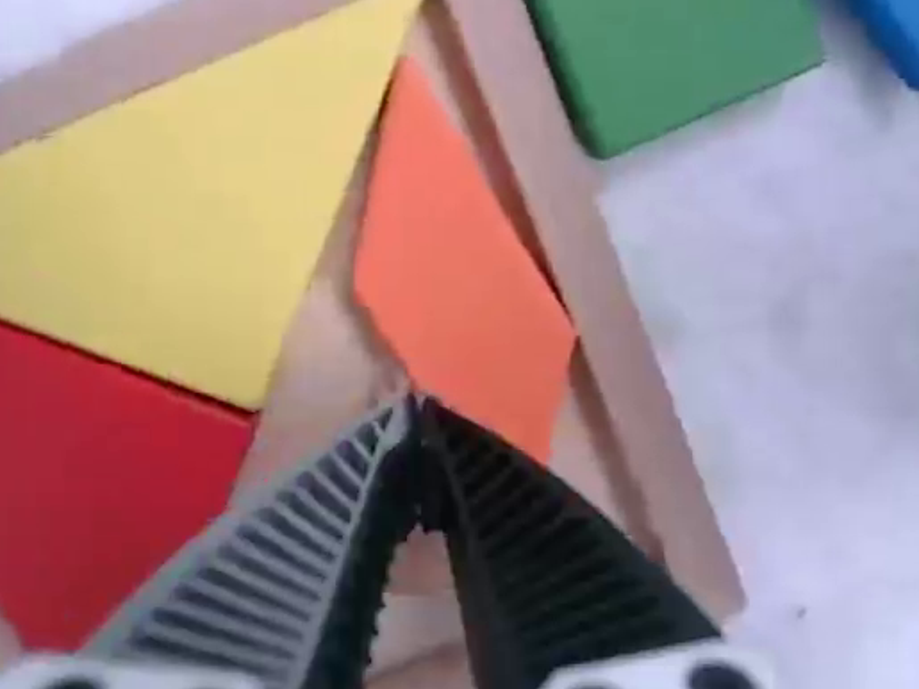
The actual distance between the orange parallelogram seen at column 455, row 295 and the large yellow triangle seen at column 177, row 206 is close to 4 cm.
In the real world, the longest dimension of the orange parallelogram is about 5 cm.
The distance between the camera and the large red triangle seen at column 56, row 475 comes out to 12 cm.
